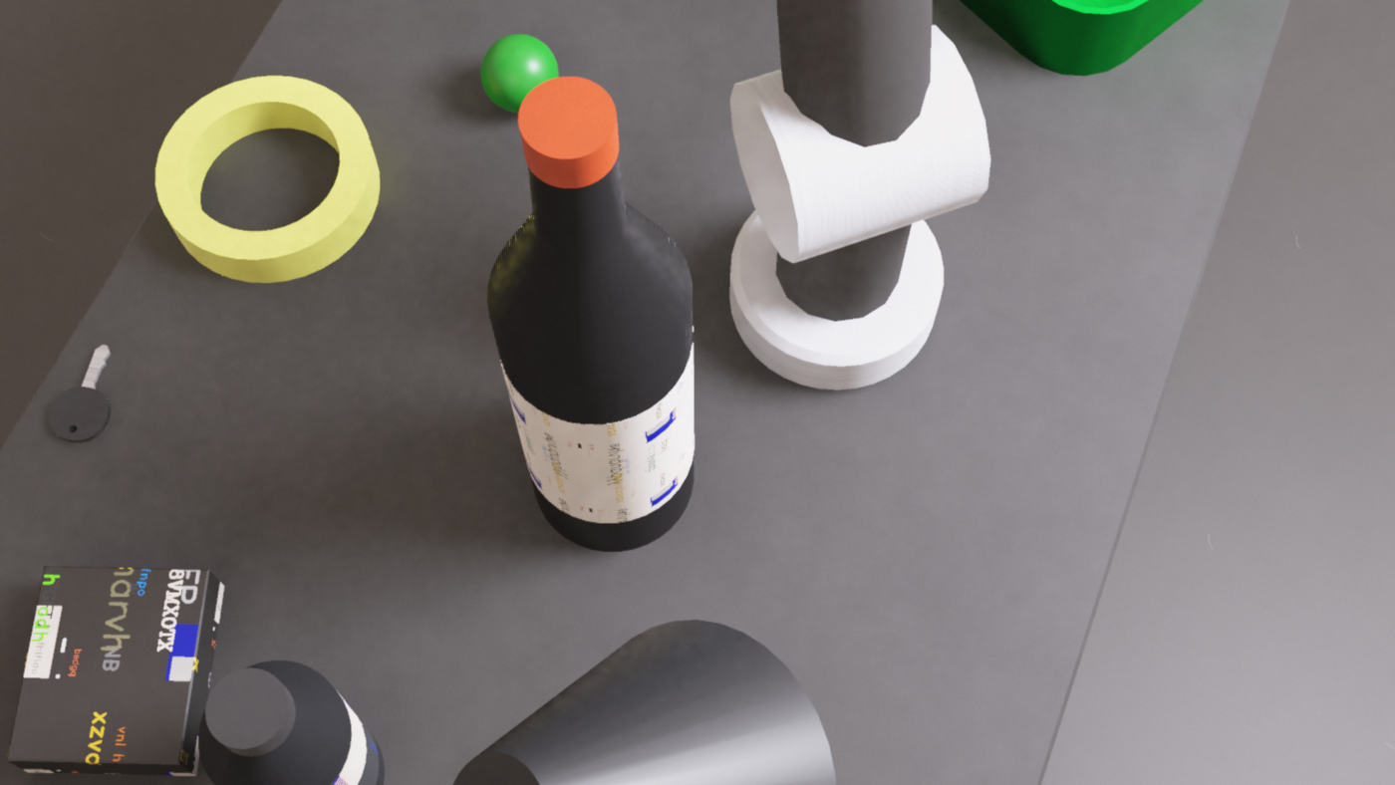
Checking: how far is the ball at [516, 70] from my camera right now? -> roughly 828 mm
Seen from the camera, which is farther off, the key at [83, 405] or the bottle at [594, 333]? -> the key
What's the z-distance of the point at [763, 728] from the camera? -> roughly 489 mm
Compute the depth of the point at [176, 112] in camera coordinates. -> roughly 1598 mm
Looking at this photo, what's the depth of the point at [451, 600]? -> roughly 753 mm
Taking 500 mm as the threshold, is the point at [1101, 58] beyond it from the camera? Return a boolean. -> true
How far back from the lens is the point at [179, 137]? -> roughly 827 mm
